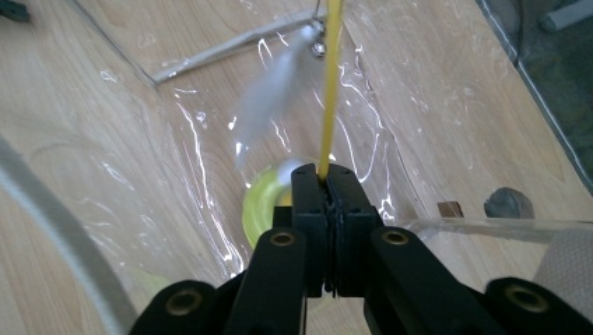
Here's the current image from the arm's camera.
Estimate how far from the lens the small bell at (318, 46) is.
301 millimetres
Please tell me the depth of the surface at (332, 284) as seen from the camera.
86 millimetres
i need the depth for the surface at (93, 165)
274 millimetres
What's the camera's distance to the white feather at (270, 91)?
293 millimetres
I want to know how far the surface at (578, 184) is from the camera.
300 millimetres
Distance of the surface at (578, 184) relative to the white feather at (270, 91)?
318 millimetres
What's the range from the camera to the surface at (582, 177)?
992 millimetres
